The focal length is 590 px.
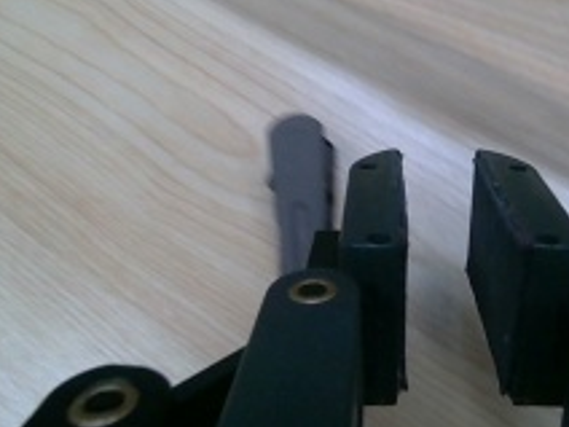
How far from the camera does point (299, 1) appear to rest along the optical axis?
0.156 meters

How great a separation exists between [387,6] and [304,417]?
0.400 ft

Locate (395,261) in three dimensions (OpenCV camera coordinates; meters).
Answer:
(0.014, 0.006, 0.074)

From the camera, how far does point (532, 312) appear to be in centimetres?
7.1

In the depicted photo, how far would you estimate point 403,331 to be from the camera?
0.252 feet

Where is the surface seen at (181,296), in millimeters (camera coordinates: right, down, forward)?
(-21, 17, 129)

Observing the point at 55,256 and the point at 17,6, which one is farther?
the point at 17,6

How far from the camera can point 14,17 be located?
0.579 feet

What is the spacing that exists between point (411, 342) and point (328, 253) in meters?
0.038

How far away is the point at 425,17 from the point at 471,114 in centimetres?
3.2

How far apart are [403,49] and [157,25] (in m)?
0.068

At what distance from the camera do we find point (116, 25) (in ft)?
0.546

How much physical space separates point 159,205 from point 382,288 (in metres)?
0.077

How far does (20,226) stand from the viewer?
0.146 m

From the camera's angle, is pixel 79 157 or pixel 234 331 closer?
pixel 234 331

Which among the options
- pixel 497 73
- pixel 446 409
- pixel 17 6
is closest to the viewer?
pixel 446 409

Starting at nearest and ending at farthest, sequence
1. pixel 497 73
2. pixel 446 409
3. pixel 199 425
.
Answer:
pixel 199 425, pixel 446 409, pixel 497 73

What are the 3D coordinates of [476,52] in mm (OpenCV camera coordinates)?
(47, -40, 137)

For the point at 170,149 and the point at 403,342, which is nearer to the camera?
the point at 403,342

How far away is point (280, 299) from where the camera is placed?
7.0 cm

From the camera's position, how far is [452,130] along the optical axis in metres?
0.130

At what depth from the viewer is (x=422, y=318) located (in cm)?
11.4

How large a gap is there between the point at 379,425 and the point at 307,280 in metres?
0.049
